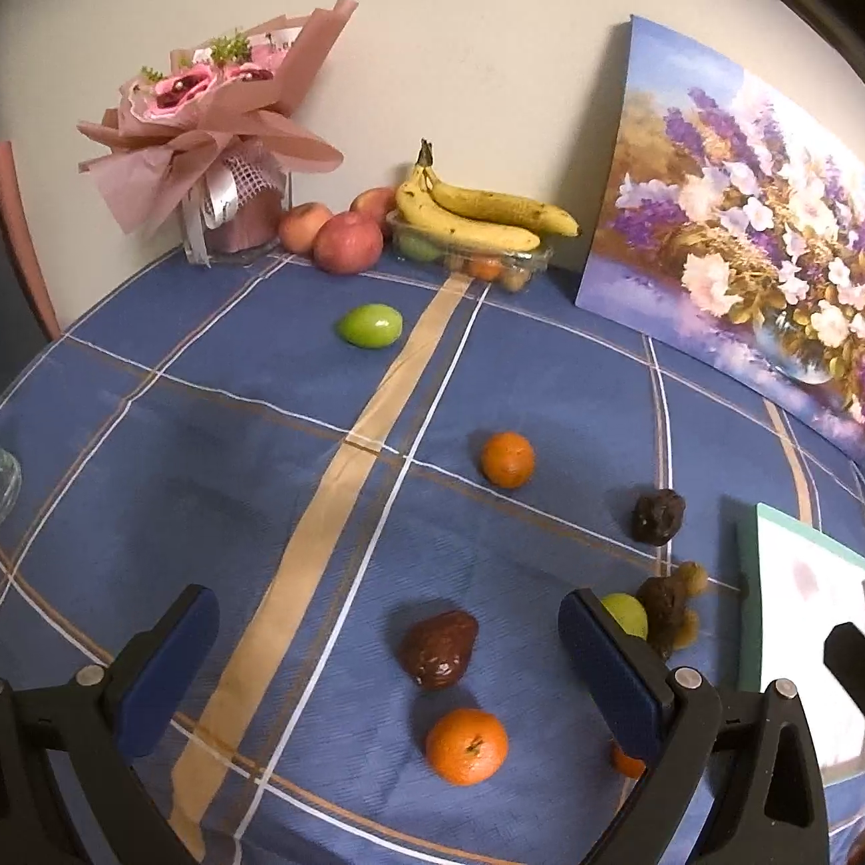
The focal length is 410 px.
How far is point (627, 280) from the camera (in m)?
0.36
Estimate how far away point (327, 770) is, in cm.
15.9
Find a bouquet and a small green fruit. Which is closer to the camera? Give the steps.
Bouquet: at (203, 139), depth ≈ 24.9 cm
Small green fruit: at (372, 325), depth ≈ 31.6 cm
Comparison: 24.9 < 31.6
Closer to the camera: bouquet
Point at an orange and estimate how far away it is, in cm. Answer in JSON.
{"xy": [469, 740], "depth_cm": 14.8}
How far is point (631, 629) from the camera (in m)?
0.17
